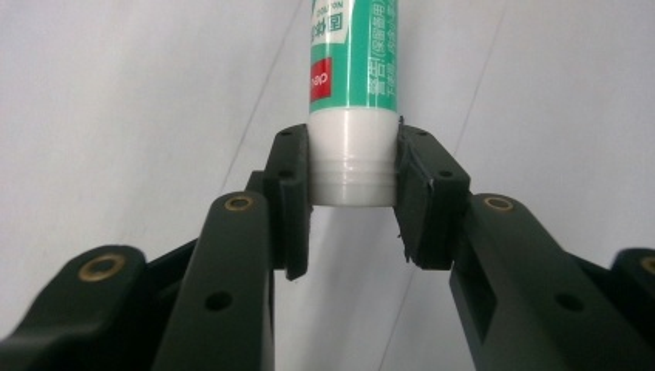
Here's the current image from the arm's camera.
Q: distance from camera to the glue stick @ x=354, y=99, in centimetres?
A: 9.2 centimetres
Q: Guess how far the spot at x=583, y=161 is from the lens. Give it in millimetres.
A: 141 millimetres
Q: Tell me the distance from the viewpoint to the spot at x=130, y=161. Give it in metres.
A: 0.159 metres
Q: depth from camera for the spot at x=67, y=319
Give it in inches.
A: 1.9 inches
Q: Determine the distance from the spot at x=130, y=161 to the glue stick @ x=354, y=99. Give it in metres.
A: 0.122 metres
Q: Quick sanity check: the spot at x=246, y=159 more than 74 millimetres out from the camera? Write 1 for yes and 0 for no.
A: 1
